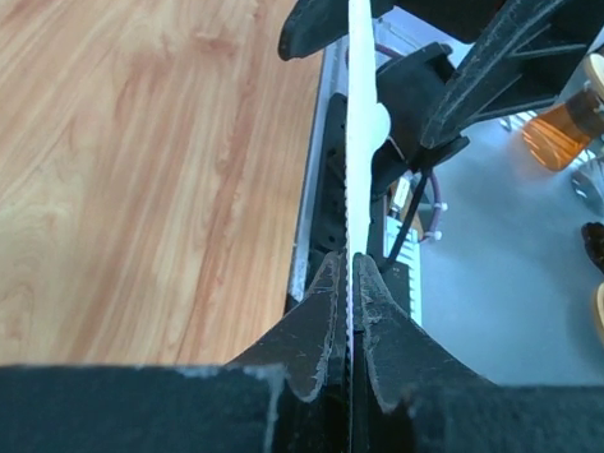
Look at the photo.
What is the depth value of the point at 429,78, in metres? That's 0.419m.
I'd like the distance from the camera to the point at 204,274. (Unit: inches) About 15.8in.
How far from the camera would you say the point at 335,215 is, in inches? Somewhere near 19.3in.
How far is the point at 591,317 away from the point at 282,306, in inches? Straight line: 17.0in.
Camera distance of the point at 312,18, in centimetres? Close to 16.9cm.
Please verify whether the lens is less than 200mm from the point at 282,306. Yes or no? No.
